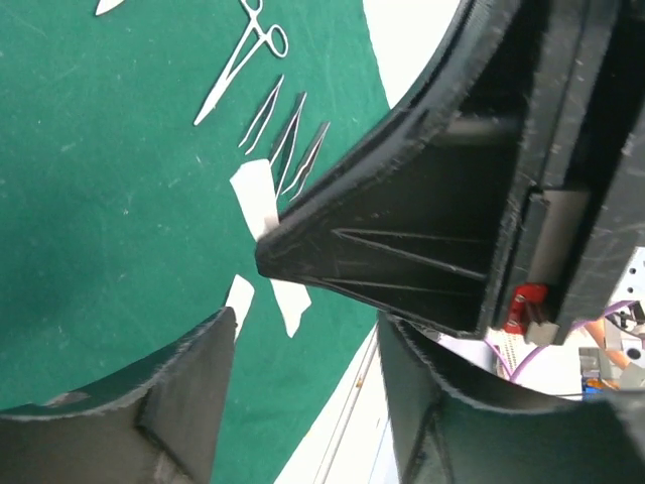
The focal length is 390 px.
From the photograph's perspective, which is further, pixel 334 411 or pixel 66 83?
pixel 334 411

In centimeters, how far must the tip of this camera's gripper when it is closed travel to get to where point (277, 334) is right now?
18.8

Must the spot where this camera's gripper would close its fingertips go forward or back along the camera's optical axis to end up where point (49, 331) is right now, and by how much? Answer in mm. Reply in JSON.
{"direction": "forward", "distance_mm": 40}

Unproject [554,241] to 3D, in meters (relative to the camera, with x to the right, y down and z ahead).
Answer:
(0.055, -0.001, 0.095)

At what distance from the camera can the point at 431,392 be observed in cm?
7.7

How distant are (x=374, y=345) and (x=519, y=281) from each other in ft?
1.278

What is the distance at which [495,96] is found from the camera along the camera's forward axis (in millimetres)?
89

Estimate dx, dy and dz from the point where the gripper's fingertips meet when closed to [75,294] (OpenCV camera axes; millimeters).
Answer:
(-122, 1, 51)

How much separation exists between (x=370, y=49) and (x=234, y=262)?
15.85 inches

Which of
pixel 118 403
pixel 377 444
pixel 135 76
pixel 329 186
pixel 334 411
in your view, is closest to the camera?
pixel 118 403

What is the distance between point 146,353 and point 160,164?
0.381 feet

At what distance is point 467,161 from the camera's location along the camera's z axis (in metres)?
0.102

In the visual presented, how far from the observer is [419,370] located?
0.283ft

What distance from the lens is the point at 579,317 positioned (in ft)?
0.324

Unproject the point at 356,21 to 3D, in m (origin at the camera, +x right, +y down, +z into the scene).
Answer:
(0.036, -0.296, 0.516)

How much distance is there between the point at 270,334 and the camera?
31.9 centimetres

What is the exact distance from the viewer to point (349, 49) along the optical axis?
49.1 cm

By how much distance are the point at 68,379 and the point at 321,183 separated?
16.4 cm

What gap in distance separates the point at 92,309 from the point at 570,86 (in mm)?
225

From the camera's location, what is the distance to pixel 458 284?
0.126 metres

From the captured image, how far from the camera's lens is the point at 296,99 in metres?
0.384

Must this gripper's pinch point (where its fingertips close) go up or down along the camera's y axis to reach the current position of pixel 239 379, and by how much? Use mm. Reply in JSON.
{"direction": "down", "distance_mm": 74}

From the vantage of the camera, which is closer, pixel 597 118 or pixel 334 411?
pixel 597 118

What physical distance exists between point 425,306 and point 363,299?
21mm

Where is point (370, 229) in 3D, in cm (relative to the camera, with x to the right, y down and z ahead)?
(1.3, -0.5, 12.2)

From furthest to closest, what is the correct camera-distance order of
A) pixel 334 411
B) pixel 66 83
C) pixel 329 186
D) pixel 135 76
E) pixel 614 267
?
pixel 334 411 > pixel 135 76 > pixel 66 83 > pixel 329 186 > pixel 614 267

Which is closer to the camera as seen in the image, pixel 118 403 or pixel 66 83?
pixel 118 403
